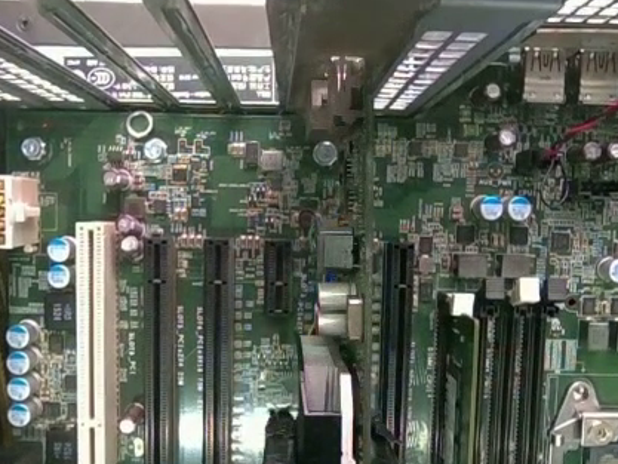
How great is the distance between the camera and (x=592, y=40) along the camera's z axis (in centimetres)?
17.6

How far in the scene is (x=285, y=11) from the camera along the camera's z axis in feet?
0.339

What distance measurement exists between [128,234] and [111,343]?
3.8 cm

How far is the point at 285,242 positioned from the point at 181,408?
0.069 m

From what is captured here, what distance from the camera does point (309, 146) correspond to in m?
0.203

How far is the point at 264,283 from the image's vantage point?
0.201 meters

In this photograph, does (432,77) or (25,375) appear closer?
(432,77)

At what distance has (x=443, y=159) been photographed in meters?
0.204

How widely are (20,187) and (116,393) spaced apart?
0.251ft

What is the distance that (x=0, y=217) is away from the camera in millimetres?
175

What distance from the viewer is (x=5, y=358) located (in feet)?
0.660

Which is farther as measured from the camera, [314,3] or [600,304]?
[600,304]

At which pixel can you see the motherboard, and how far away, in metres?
(538,264), 0.205 metres

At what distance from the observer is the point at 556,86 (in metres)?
0.187

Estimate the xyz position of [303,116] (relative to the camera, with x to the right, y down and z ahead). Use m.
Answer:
(-0.002, -0.039, 0.200)

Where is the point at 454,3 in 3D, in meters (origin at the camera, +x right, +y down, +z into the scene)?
(0.023, -0.037, 0.095)

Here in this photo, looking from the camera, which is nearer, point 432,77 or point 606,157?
point 432,77

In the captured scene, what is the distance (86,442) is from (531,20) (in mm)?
179
